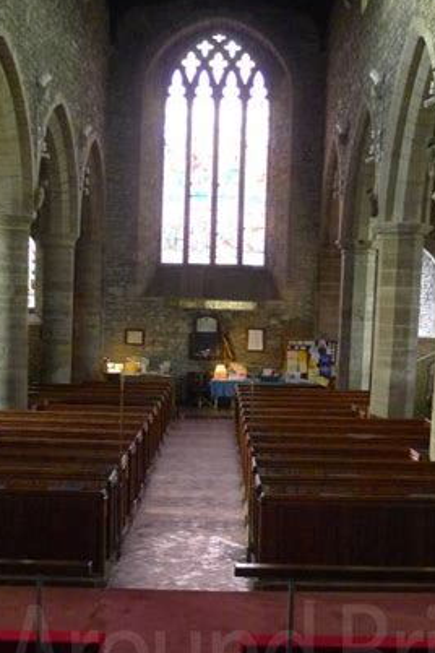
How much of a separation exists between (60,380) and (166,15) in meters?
10.1

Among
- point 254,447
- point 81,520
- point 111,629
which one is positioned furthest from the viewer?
point 254,447

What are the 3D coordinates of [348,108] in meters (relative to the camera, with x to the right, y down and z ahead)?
(2.68, -4.46, 18.51)

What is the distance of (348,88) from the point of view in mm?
18546

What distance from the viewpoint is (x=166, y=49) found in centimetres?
2252

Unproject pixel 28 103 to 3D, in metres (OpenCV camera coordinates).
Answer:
(-2.88, -3.39, 13.75)

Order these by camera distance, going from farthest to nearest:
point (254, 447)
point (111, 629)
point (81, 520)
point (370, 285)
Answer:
point (370, 285) → point (254, 447) → point (81, 520) → point (111, 629)

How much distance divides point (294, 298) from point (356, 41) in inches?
272

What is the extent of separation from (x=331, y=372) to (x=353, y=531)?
47.7ft

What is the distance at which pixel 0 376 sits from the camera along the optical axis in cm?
1353

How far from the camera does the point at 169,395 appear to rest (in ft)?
57.2

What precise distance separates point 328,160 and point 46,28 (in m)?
8.70

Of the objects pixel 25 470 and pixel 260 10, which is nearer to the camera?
pixel 25 470

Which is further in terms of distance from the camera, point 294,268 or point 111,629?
point 294,268

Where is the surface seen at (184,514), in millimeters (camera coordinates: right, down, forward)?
(-375, 2111, 9907)

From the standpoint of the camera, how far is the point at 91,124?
20169mm

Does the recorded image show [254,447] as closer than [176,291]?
Yes

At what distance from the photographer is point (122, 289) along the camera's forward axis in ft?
74.5

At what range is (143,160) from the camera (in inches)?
894

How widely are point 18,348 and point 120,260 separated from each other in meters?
9.32

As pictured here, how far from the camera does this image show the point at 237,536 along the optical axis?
8.87 m

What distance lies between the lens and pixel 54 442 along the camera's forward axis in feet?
30.1

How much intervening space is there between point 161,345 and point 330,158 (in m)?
6.20
